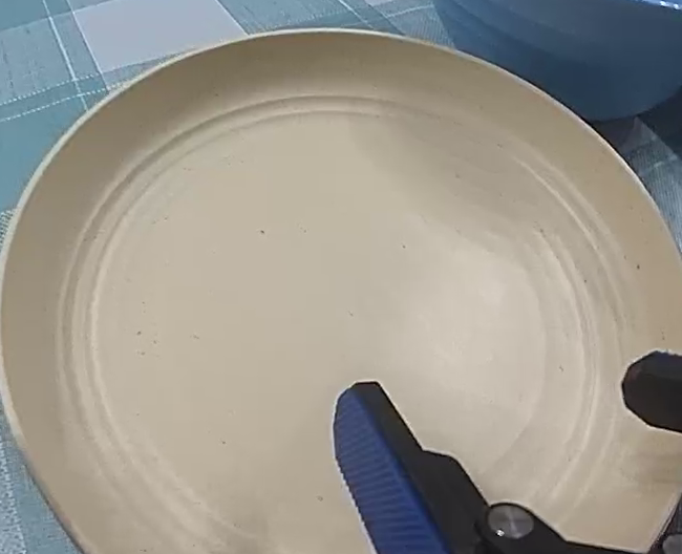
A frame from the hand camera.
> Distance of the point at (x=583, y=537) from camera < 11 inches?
yes
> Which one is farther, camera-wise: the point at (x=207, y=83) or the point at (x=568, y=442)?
the point at (x=207, y=83)
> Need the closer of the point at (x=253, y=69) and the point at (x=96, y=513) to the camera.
the point at (x=96, y=513)
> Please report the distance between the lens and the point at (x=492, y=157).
8.9 inches
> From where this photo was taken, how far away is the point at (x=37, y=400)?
5.4 inches
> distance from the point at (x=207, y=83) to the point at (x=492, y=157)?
4.1 inches
